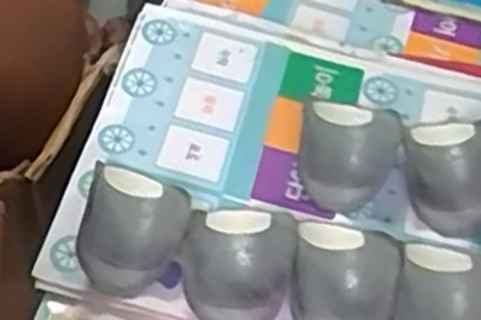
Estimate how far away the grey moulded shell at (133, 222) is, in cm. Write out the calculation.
Endpoints: (143, 173), (110, 297)
True size ≈ 12.3 cm
Size in pixels = √((143 - 110)² + (297 - 173)²) = 128 px
Focal length ≈ 860 px
Depth = focal length × true size / size in pixels = 860 × 12.3 / 128 = 82.6 cm
